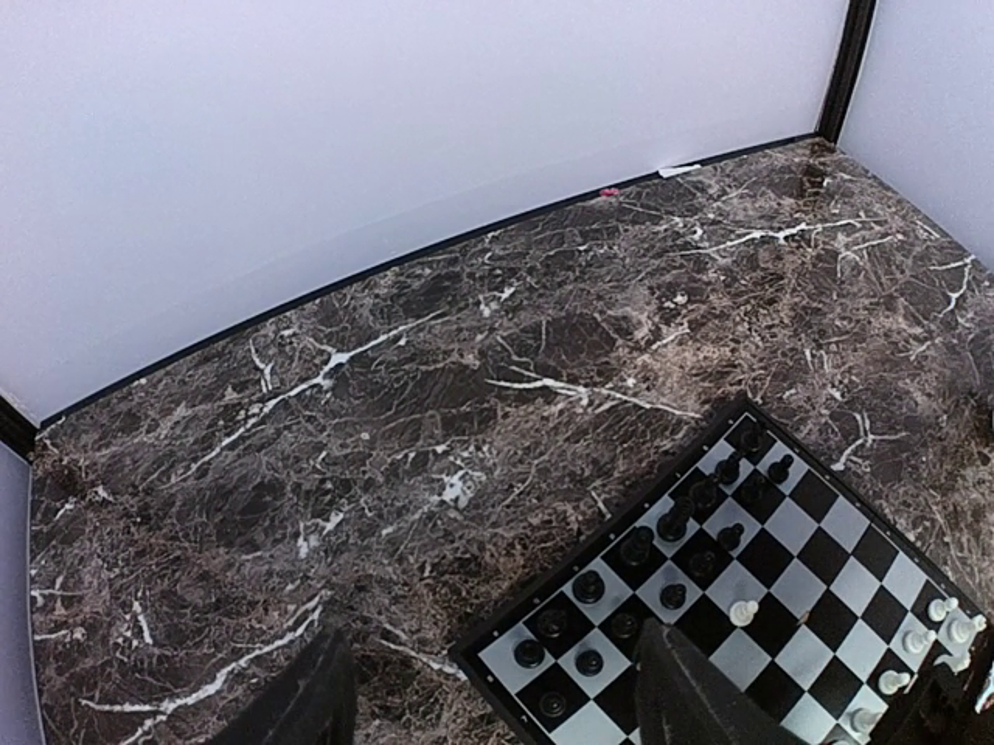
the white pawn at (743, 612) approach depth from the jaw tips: 0.131m
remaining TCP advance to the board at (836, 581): 0.139m
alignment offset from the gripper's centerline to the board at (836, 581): 0.229m to the right, 0.151m down
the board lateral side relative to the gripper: Right
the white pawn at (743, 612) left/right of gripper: Right
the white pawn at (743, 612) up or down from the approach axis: Down
